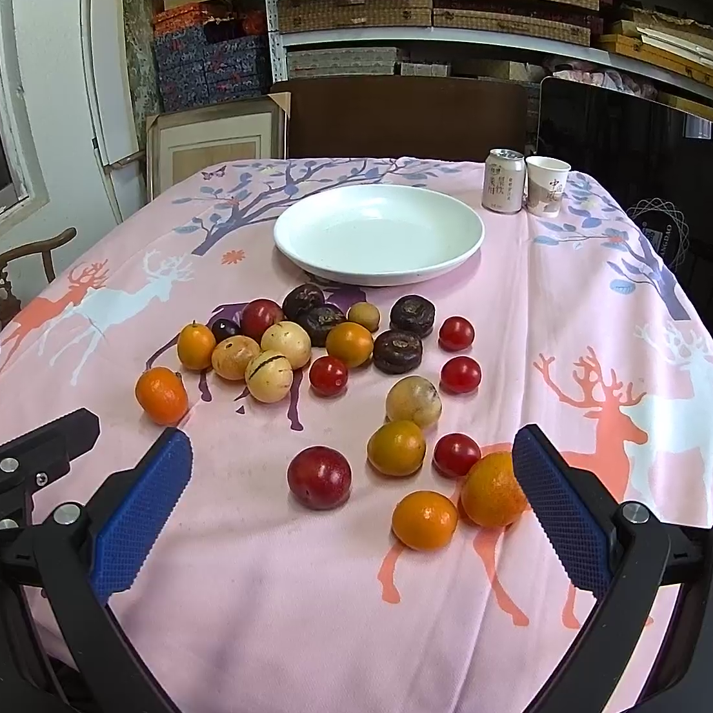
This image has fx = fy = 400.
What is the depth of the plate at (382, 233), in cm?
47.7
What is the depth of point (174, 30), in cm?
122.2
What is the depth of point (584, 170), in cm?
104.9
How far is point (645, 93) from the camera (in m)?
0.976
